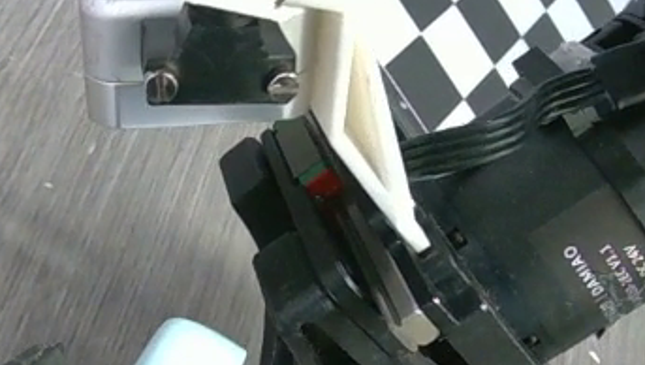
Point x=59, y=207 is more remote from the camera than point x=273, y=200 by 7 centimetres.
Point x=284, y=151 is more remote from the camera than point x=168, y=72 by 5 centimetres.
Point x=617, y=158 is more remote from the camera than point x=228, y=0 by 5 centimetres.
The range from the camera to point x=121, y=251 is 26 centimetres.
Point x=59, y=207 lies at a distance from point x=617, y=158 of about 16 centimetres.
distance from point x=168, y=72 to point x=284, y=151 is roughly 6 centimetres
